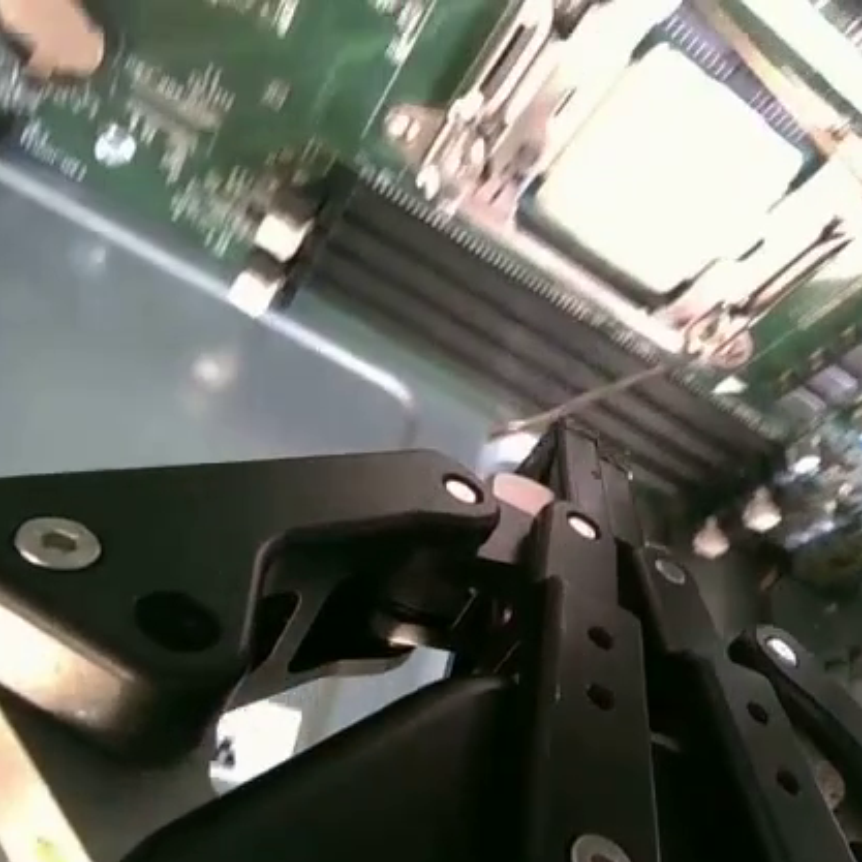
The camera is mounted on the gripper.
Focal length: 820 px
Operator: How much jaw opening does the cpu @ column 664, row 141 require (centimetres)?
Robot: 4.3 cm
